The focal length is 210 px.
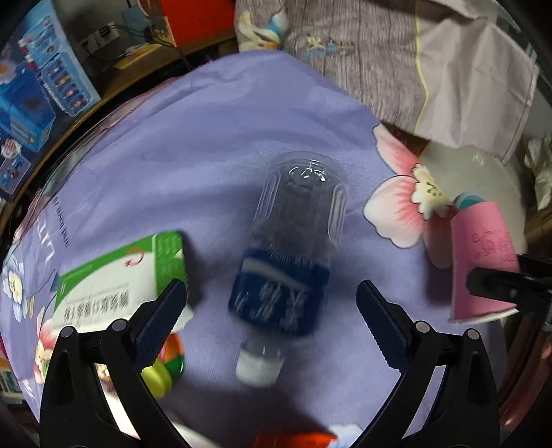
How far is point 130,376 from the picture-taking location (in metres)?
0.040

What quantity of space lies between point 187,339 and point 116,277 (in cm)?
8.0

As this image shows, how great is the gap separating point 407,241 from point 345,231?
6.5 centimetres

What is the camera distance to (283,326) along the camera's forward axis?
0.338ft

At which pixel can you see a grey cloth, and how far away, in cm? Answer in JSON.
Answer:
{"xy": [414, 69], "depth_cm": 31.5}

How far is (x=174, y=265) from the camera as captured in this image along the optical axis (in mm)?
146

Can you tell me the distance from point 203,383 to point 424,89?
24.87 inches

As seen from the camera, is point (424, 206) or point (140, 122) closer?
point (424, 206)

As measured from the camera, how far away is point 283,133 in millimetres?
206

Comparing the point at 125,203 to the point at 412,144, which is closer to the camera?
the point at 125,203

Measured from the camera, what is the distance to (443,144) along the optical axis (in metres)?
0.382

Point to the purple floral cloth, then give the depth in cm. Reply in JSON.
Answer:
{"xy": [207, 155], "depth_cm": 20.9}

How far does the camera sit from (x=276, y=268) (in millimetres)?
112

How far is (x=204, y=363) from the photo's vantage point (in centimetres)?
14.5

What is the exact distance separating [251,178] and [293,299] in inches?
5.05

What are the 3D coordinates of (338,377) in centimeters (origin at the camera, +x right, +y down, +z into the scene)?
(5.7, 12.7, 13.4)

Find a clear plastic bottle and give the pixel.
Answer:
(293, 248)

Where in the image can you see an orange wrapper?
(293, 439)

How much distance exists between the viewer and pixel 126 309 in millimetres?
119

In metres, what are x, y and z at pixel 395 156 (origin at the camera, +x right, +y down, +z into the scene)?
(0.124, -0.066, 0.176)

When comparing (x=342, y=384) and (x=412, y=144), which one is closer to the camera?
(x=342, y=384)

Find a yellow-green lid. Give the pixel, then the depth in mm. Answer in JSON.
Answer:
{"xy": [162, 372], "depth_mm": 120}
